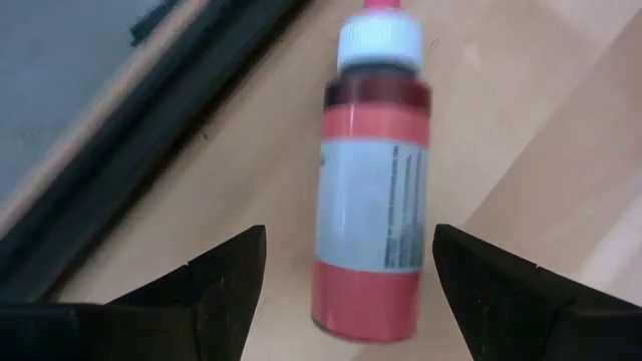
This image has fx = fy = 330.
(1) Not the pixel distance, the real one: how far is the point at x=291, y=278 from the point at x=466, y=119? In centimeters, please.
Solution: approximately 9.2 centimeters
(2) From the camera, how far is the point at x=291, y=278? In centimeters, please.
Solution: approximately 12.4 centimeters
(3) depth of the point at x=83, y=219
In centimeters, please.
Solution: approximately 11.0 centimeters
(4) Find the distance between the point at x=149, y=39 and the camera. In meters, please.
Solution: approximately 0.129 meters
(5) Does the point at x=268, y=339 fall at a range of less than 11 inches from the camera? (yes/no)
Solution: yes
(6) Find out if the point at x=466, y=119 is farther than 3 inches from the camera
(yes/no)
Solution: yes
